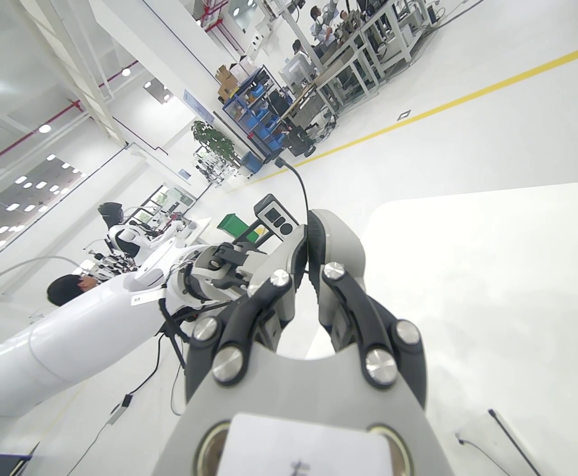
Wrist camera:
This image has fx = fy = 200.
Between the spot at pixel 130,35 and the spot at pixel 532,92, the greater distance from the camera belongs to the spot at pixel 130,35.
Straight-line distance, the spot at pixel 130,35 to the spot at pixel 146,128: 2.76 m.
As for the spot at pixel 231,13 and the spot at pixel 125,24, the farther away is the spot at pixel 231,13.
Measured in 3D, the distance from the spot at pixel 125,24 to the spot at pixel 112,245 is 4.00 m.
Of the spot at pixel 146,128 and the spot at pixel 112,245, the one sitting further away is the spot at pixel 146,128.
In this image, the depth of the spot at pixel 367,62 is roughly 3.14 m.
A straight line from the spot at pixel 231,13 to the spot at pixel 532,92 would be 6.96 m long.
